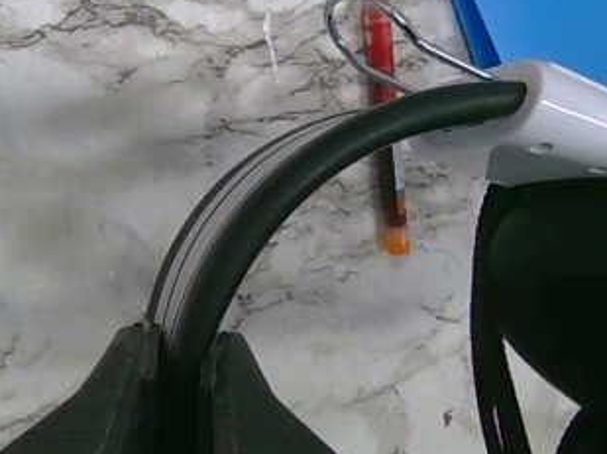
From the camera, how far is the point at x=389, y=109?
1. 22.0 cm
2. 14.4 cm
2
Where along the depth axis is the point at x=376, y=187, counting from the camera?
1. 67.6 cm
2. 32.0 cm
2
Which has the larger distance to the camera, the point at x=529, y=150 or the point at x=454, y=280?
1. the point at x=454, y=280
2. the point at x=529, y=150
1
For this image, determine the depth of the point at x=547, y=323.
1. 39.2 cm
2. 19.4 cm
2
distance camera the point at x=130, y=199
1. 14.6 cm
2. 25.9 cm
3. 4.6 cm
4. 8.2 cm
2
